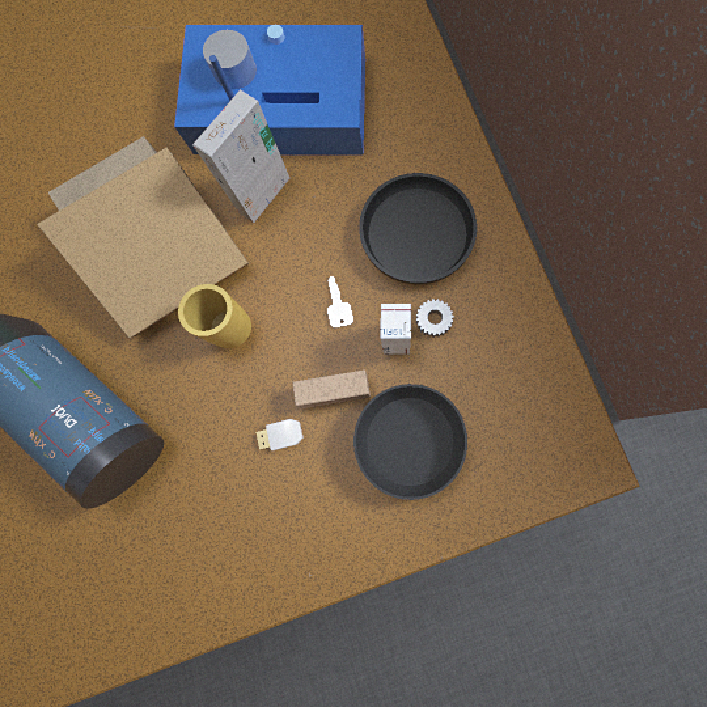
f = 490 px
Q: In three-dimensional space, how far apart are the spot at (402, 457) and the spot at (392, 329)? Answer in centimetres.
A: 11
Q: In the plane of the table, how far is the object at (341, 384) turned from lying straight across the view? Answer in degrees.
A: 8
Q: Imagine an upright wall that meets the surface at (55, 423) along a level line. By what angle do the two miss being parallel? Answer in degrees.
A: 82
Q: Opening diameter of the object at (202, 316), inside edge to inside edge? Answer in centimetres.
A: 3
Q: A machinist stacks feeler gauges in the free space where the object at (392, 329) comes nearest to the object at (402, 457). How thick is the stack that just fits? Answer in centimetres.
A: 3
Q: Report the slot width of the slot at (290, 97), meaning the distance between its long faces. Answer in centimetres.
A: 1
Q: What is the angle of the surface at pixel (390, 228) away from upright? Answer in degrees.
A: 90
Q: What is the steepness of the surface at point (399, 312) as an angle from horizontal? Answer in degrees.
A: 0
